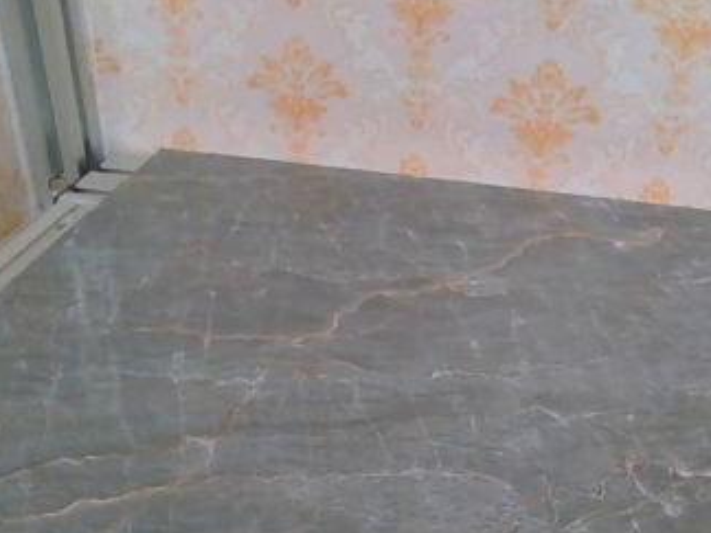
Prompt: Depth to pixel column 341, row 31, please. Reply in plain English.
Response: Maybe 491 millimeters.

Prompt: Camera-wise, pixel column 145, row 321 or pixel column 584, row 503, which is closer? Reply in plain English.
Response: Pixel column 584, row 503, by the look of it.

Prompt: Distance of pixel column 490, row 286 from the lens? Reply in plain English.
Response: Pixel column 490, row 286 sits about 385 millimeters away.

Prompt: Which is the more distant of pixel column 514, row 435 and pixel column 461, row 165? Reply in plain English.
Response: Pixel column 461, row 165, it's more distant.

